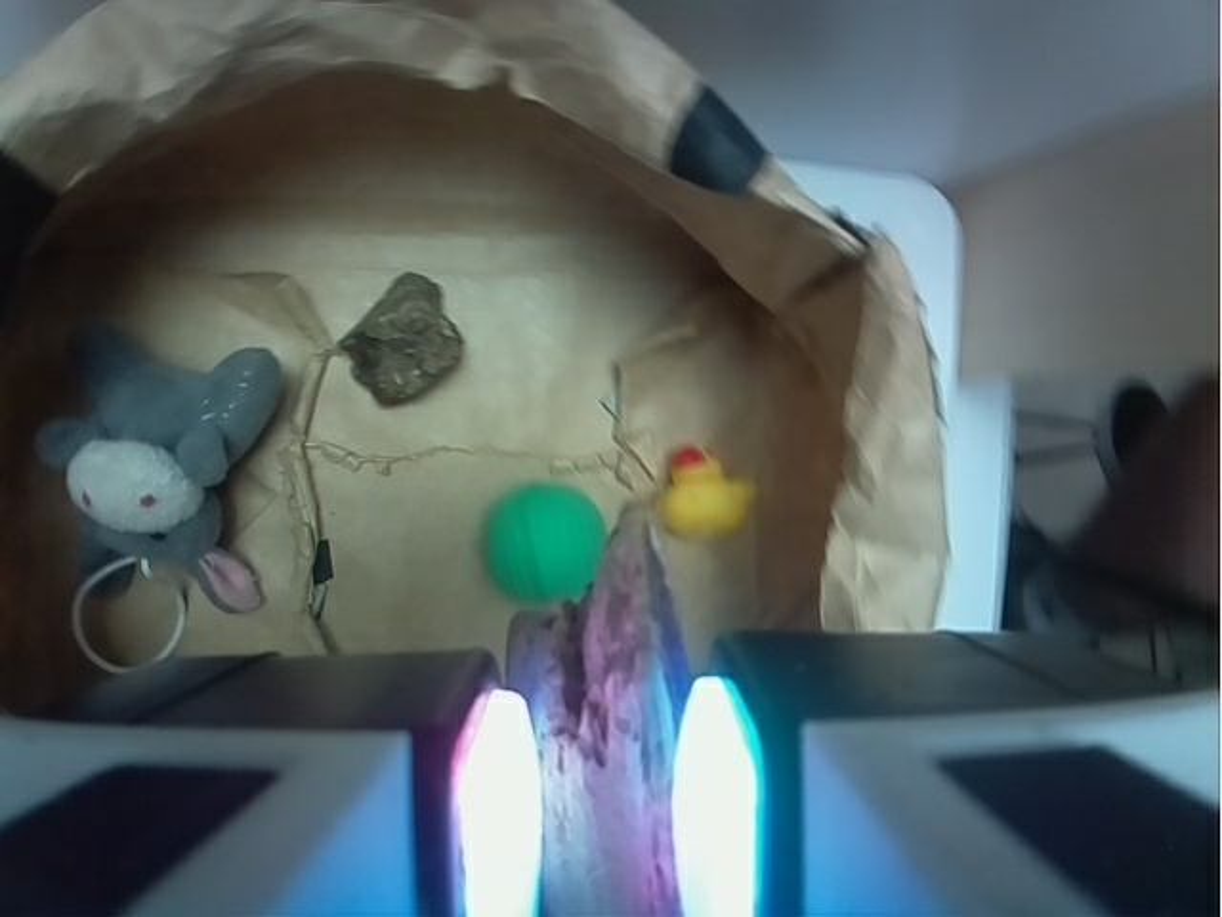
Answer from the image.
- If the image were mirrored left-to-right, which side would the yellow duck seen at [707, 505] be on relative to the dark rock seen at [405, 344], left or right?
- Left
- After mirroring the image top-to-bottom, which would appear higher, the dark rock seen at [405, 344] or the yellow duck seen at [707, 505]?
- The yellow duck
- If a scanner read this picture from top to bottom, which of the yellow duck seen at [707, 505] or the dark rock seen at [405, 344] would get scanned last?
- The yellow duck
